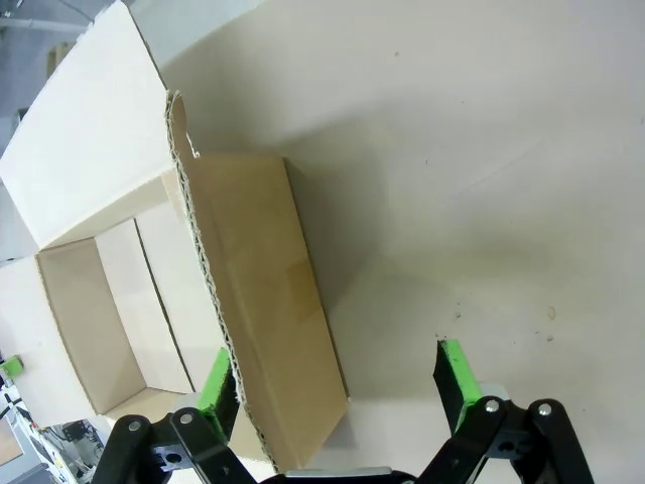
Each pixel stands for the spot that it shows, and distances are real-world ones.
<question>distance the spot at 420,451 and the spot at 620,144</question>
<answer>324 millimetres.</answer>
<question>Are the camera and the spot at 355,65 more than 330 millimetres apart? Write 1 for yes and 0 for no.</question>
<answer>0</answer>
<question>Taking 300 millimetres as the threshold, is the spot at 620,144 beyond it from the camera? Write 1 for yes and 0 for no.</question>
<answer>0</answer>
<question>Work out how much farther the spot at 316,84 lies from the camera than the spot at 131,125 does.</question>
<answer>52 millimetres.</answer>
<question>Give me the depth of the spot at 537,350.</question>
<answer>249 millimetres.</answer>
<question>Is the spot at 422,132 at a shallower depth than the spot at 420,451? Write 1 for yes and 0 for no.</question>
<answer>1</answer>
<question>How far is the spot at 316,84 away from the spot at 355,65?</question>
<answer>36 millimetres.</answer>
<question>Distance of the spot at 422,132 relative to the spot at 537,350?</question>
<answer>193 millimetres.</answer>
